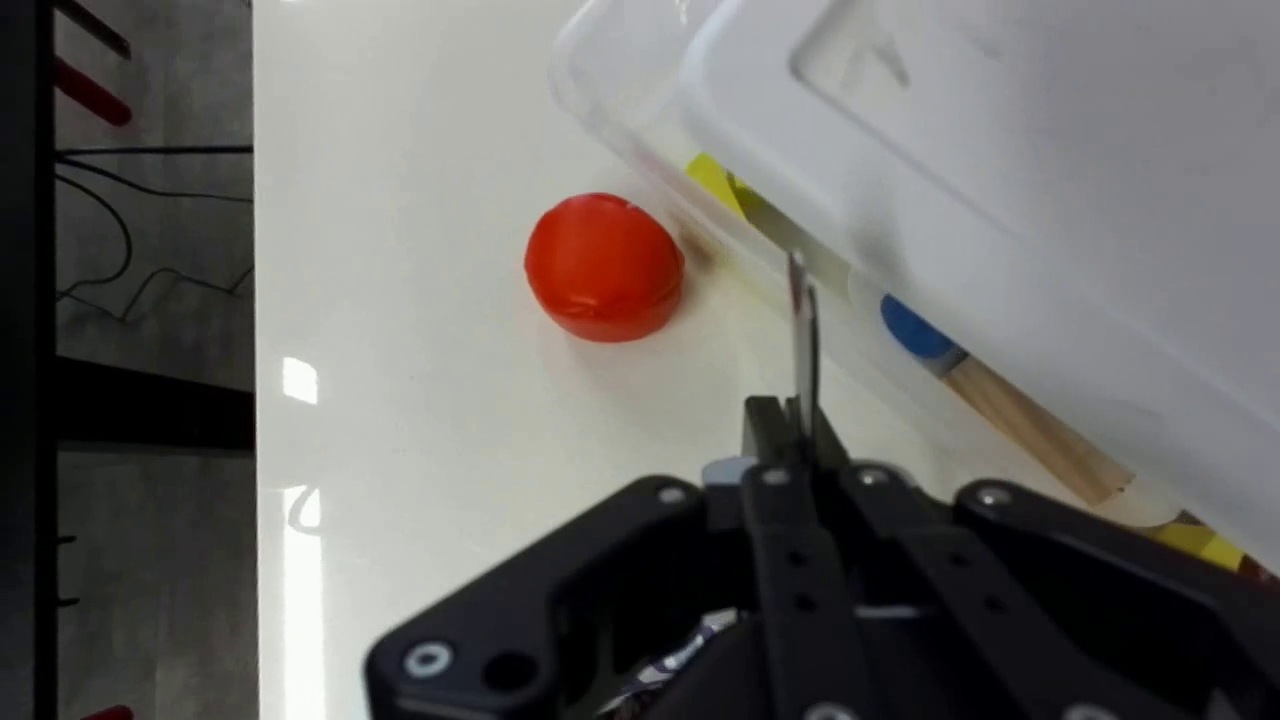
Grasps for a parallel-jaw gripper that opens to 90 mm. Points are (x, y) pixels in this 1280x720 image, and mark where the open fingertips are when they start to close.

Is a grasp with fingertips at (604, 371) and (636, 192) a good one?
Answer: Yes

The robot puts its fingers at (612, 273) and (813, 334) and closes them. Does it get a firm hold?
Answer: No

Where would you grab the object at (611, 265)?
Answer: [[519, 319], [701, 239]]

